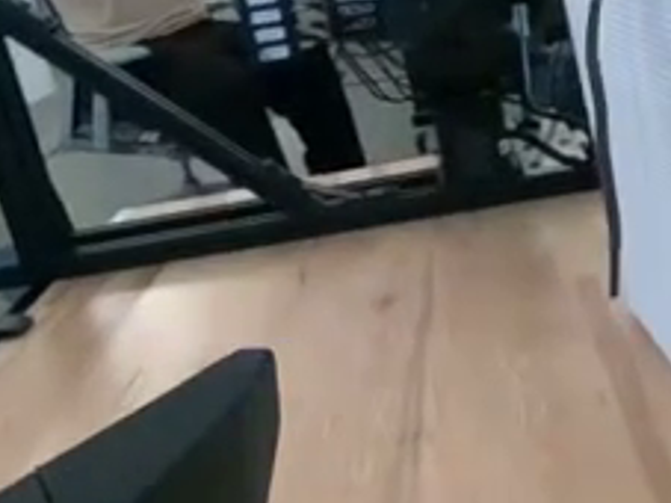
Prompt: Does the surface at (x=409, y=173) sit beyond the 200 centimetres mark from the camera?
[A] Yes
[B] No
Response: [B]

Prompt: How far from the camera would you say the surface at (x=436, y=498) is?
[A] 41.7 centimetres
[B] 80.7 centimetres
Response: [A]

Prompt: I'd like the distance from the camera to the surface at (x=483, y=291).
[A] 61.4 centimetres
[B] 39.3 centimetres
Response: [A]

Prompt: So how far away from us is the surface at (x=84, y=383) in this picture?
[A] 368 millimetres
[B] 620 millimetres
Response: [B]

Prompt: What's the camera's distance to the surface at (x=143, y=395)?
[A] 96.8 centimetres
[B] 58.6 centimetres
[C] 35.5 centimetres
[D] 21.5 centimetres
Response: [B]

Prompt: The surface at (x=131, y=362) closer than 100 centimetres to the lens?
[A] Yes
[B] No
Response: [A]

